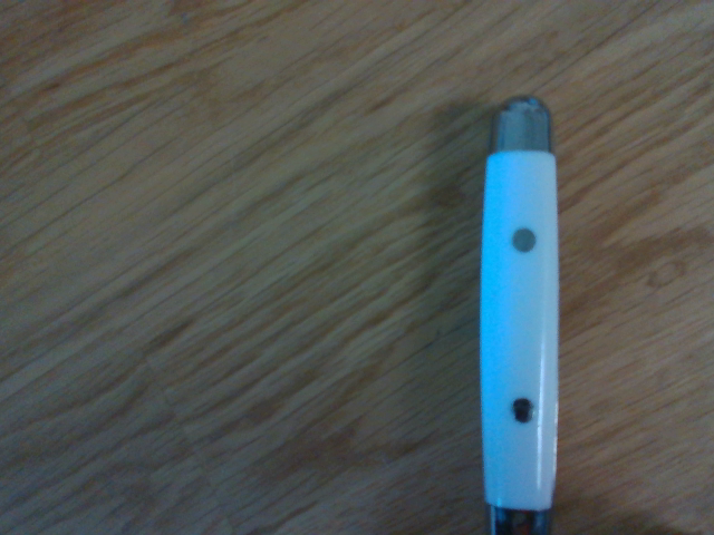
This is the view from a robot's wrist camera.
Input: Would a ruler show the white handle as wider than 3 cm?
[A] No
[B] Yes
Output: [A] No
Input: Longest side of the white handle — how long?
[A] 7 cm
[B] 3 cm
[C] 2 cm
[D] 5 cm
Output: [A] 7 cm
